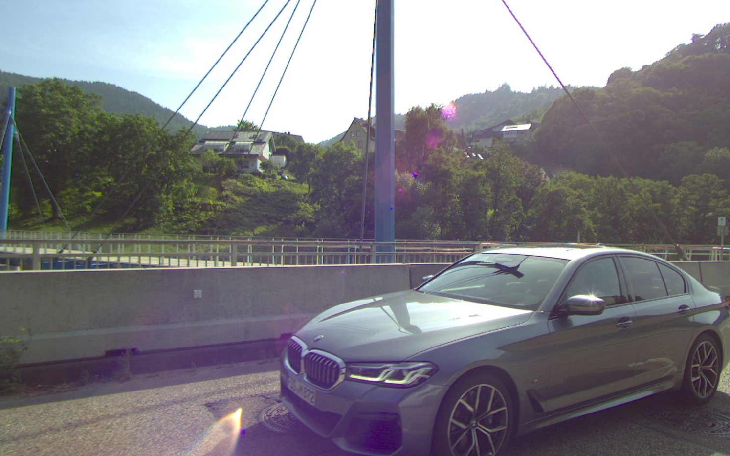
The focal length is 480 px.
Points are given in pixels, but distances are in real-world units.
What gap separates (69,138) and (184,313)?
205 ft

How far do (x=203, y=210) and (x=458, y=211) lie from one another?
36696 millimetres

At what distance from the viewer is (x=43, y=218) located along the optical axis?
63.1 m

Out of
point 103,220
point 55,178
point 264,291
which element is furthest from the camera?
point 103,220

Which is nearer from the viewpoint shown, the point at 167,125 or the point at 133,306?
the point at 133,306

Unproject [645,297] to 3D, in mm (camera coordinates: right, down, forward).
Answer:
(2290, 546, 3914)

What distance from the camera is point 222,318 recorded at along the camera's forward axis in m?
5.85

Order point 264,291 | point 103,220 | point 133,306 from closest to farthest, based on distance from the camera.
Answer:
1. point 133,306
2. point 264,291
3. point 103,220

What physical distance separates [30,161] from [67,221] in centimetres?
878

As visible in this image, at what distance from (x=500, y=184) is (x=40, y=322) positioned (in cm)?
7588

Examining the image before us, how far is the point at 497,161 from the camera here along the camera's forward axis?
3089 inches

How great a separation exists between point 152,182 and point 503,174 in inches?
2038

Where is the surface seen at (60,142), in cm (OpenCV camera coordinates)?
(-3583, -966, 5697)

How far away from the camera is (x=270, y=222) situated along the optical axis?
70374 millimetres

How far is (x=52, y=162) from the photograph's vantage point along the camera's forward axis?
57.9 metres

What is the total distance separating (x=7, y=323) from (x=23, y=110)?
67.5 m

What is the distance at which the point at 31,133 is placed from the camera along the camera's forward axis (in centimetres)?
5701

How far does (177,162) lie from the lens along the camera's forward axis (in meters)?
61.1

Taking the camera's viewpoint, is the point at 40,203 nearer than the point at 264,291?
No

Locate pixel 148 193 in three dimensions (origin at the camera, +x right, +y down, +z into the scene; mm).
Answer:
(-27101, -4101, 60346)

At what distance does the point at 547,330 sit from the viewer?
135 inches

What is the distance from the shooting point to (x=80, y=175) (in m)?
58.5
